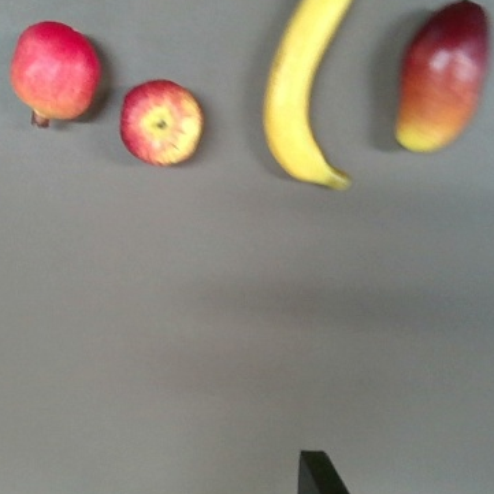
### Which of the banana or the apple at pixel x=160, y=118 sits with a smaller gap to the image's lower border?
the apple

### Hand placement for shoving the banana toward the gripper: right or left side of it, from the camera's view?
right

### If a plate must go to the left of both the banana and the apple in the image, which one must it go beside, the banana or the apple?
the apple

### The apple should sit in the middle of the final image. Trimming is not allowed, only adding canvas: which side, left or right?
left

